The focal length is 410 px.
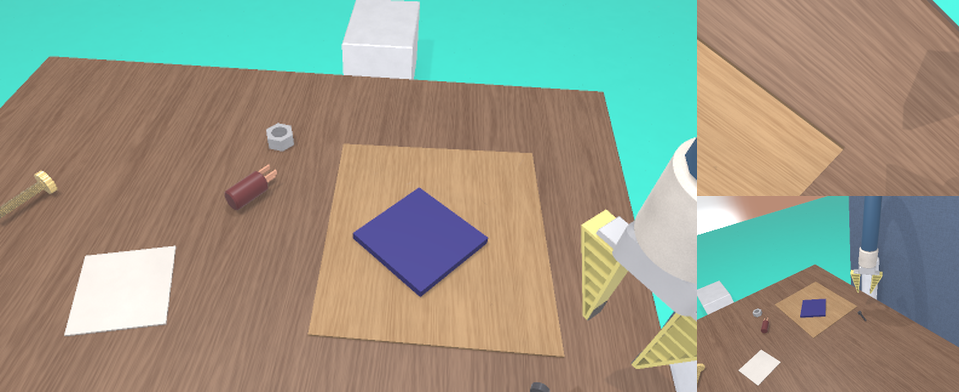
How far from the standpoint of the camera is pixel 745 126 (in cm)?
24.5

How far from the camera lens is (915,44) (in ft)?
0.688

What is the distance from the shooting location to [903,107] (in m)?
0.224

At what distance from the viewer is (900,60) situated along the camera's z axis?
0.215 metres

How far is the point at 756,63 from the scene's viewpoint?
232mm

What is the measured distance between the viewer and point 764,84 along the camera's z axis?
236 millimetres

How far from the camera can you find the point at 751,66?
0.233 m
